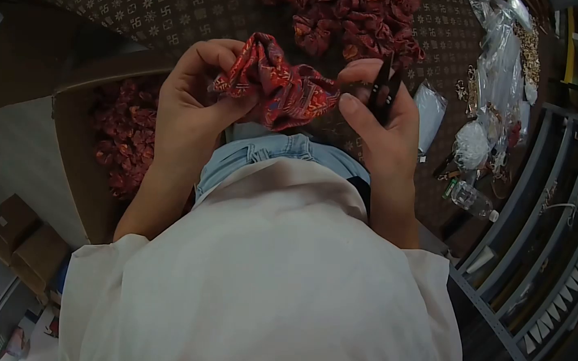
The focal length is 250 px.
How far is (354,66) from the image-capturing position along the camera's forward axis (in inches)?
7.19

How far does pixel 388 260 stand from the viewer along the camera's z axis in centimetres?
19.9

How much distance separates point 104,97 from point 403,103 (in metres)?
1.110

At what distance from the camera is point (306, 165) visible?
1.001 feet

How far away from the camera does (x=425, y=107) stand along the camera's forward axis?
0.506 meters

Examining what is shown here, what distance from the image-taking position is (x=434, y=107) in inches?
20.11

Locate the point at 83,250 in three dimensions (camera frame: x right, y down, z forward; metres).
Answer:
(-0.240, 0.088, 0.211)

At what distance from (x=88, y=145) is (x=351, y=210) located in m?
1.037

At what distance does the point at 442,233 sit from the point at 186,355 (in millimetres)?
861

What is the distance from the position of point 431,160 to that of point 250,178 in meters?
0.541

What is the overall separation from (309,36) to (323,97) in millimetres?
305

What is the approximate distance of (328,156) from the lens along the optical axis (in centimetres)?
40.0

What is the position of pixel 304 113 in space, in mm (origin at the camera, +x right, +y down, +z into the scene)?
(12, -49, 182)

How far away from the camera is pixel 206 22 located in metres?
0.383

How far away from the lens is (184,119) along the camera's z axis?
0.166 m

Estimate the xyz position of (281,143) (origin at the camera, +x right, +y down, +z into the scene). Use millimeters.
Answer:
(-12, -58, 390)

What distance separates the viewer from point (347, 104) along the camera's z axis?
183 mm
